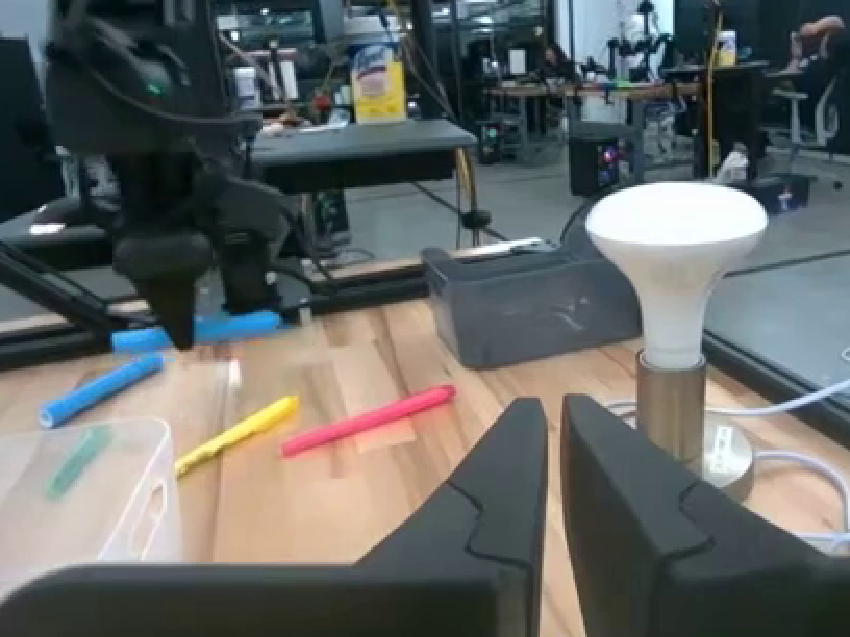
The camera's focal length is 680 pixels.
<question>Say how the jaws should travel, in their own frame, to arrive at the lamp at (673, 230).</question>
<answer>right 81 mm, down 26 mm, forward 232 mm</answer>
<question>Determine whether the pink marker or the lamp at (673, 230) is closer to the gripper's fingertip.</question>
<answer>the lamp</answer>
